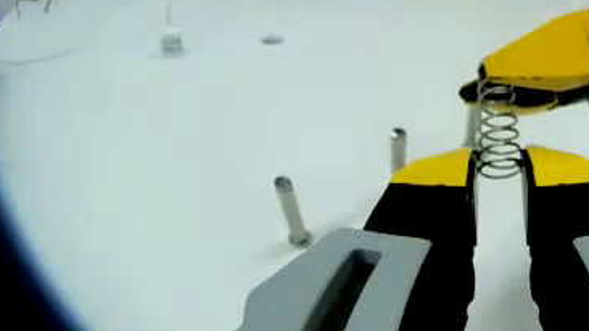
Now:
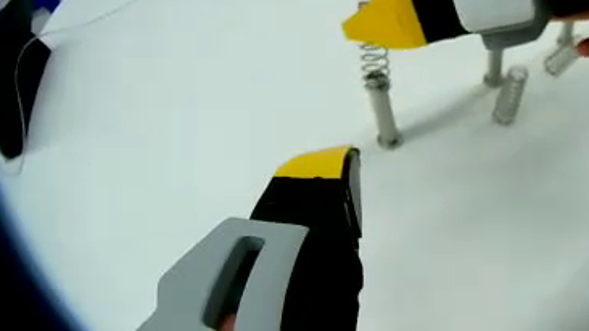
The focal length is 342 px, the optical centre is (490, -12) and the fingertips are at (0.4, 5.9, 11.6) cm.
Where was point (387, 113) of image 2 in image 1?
[295, 214]
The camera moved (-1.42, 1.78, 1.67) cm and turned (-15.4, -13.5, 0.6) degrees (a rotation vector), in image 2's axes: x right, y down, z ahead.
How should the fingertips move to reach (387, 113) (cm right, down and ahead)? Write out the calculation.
In image 1: (295, 214)
Lens distortion: too large to triangulate
Depth ≈ 18.6 cm
Right of the camera ≈ -6.1 cm
Down from the camera ≈ 7.4 cm
Offset = (right, down, depth) - fingertips = (-6.1, 7.4, 18.6) - (0.4, 5.9, 11.6) = (-6.5, 1.5, 7.0) cm
If I closed now, would that point be between the fingertips? no
